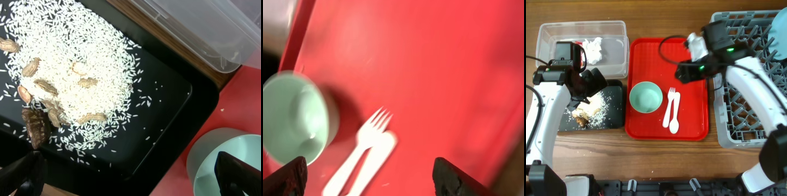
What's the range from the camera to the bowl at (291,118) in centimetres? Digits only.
26.4
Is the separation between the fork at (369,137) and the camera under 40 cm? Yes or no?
yes
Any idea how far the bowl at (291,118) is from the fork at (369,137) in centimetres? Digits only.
12.5
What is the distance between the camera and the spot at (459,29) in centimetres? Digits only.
20.9
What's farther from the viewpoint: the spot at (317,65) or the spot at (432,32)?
spot at (317,65)
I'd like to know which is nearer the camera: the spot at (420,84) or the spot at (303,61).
spot at (420,84)
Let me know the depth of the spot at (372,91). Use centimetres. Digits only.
23.7
